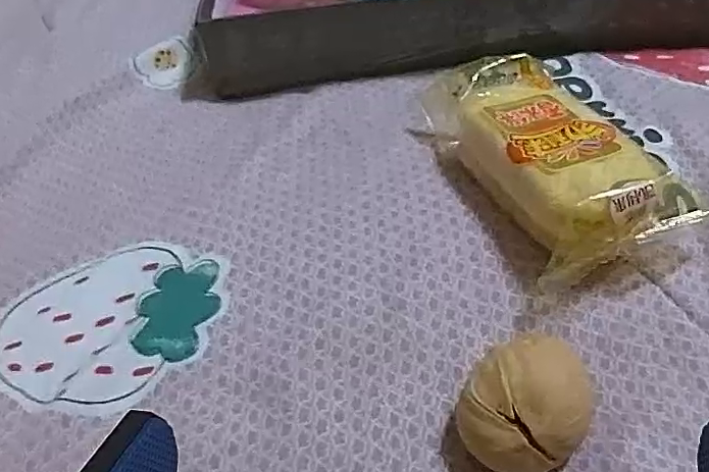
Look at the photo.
Prompt: After flipping this image so left swaps with right, is the walnut on the right or left?
[1] right
[2] left
Response: [2] left

Prompt: If the tray near x=505, y=27 were nudged away from the picture's centre line, which way would it travel, right or left?
[1] right
[2] left
Response: [1] right

Prompt: After turning this image 90 degrees to the left, is the tray near x=505, y=27 in the top or bottom half?
[1] top
[2] bottom
Response: [1] top

